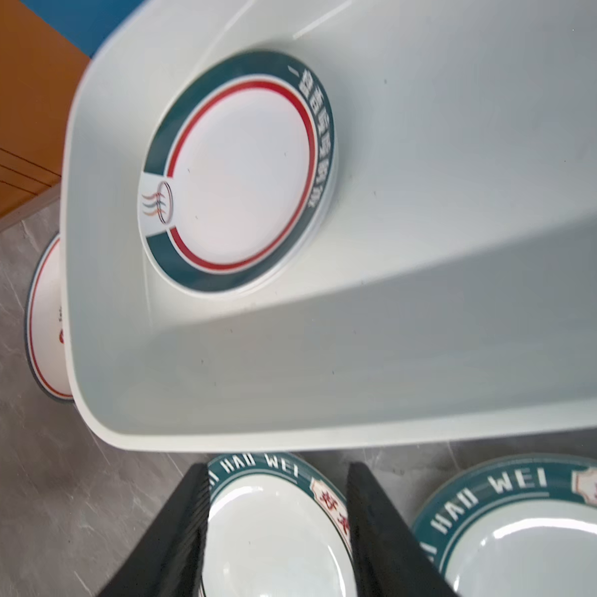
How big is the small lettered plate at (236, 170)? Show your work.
Actual size: about 19.4 cm
Opposite edges: (219, 292), (252, 51)
Size in the image = sqrt((252 - 219)^2 + (292 - 51)^2) = 243 px
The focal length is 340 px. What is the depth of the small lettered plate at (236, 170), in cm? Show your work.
Distance from the camera = focal length * actual size / size in the image = 340 * 19.4 / 243 = 27.1 cm
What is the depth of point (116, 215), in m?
0.327
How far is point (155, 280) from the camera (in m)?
0.339
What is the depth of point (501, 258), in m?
0.211
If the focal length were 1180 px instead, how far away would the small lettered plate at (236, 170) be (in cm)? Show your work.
Distance from the camera = focal length * actual size / size in the image = 1180 * 19.4 / 243 = 94.2 cm
